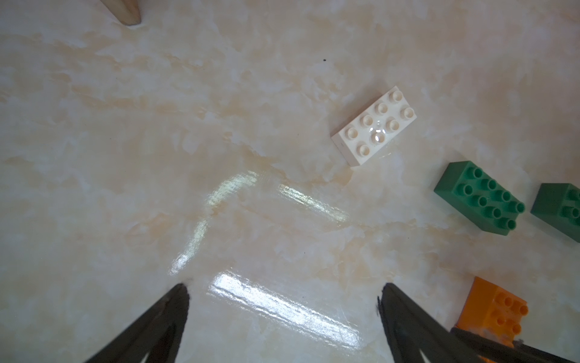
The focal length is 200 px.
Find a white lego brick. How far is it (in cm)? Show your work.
Pixel: (389, 115)
Edge pixels: (342, 154), (407, 102)
Span in the image = sqrt((407 - 342)^2 + (154 - 102)^2) = 83 px
Real span: about 6.7 cm
Depth = focal length * real span / span in the image = 200 * 6.7 / 83 = 16.1 cm
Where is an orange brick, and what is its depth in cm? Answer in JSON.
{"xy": [494, 310], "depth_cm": 17.4}
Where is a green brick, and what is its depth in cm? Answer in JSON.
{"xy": [466, 187], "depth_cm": 17.4}
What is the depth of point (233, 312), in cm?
17.1
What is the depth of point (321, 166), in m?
0.182
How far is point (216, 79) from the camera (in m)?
0.174
